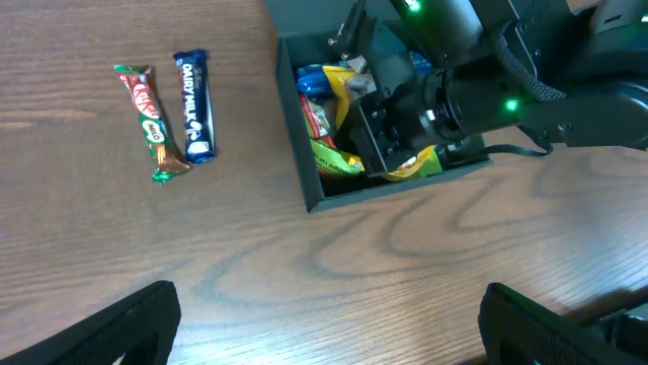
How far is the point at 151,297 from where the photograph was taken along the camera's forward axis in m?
0.084

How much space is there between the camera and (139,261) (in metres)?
0.342

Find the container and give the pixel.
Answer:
[303,161]

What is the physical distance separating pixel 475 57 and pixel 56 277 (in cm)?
41.7

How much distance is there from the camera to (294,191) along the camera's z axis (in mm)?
389

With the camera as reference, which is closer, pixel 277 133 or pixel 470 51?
pixel 470 51

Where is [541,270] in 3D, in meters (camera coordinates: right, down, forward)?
(0.282, 0.114, 0.427)

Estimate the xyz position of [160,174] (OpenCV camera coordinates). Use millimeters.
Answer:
(-176, -8, 348)

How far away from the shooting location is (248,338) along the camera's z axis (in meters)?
0.345

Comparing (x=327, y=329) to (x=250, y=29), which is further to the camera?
(x=250, y=29)

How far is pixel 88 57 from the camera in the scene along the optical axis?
1.245 feet

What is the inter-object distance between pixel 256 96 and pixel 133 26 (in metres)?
0.172

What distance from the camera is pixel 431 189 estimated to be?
423 mm

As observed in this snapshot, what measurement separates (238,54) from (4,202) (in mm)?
295

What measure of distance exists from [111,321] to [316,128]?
1.058ft

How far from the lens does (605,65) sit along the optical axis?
14.8 centimetres

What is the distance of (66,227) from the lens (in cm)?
33.7
